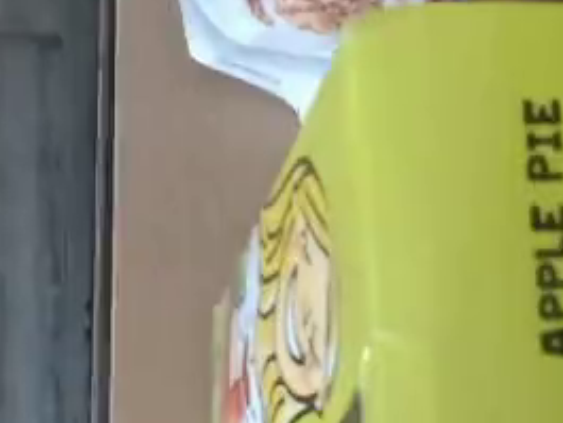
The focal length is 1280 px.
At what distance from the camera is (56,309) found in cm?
101.0

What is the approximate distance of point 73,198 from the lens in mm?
1042

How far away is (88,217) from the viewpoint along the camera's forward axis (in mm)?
1038

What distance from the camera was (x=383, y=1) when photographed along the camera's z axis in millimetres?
251

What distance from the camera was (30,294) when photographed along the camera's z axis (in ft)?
3.31

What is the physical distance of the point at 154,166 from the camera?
0.982 ft

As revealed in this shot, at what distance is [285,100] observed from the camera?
0.31m

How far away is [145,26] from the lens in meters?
0.31

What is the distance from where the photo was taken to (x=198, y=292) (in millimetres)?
291
